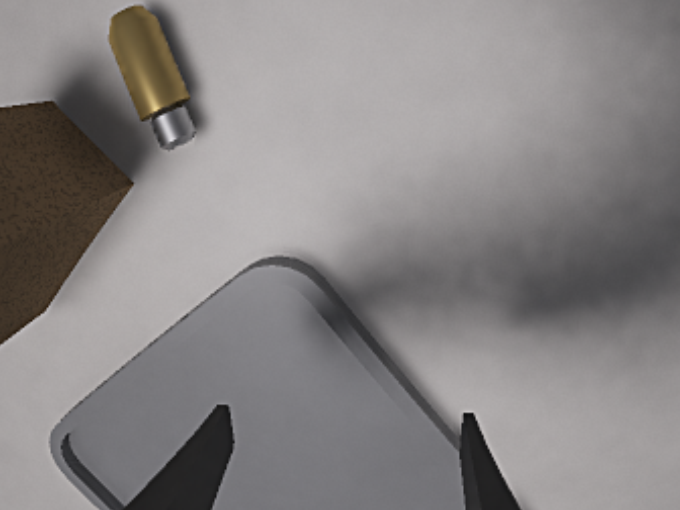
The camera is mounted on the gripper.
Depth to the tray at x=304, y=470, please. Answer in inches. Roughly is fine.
About 10 in from the camera.
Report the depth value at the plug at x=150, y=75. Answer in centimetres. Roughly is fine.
Depth: 19 cm.
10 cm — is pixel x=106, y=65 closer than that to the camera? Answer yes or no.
no
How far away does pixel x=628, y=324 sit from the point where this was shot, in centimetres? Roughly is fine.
Pixel x=628, y=324 sits about 22 cm away.
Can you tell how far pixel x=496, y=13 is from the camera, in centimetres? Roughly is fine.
I'd say 19 cm.
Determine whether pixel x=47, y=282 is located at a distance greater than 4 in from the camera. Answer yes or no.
yes
